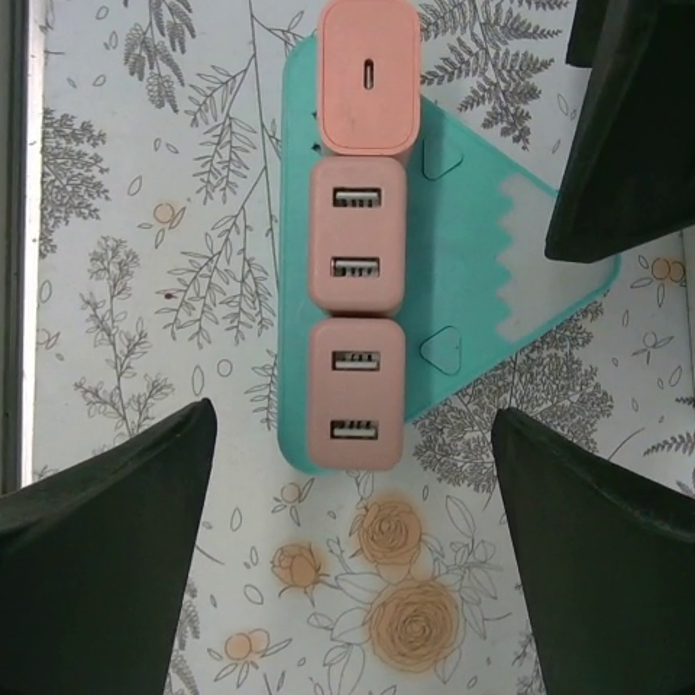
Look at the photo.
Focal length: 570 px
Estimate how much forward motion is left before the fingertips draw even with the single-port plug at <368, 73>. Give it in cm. 7.0 cm.
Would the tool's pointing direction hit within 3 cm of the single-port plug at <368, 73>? no
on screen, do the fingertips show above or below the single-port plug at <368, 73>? Below.
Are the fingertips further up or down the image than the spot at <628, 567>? Up.
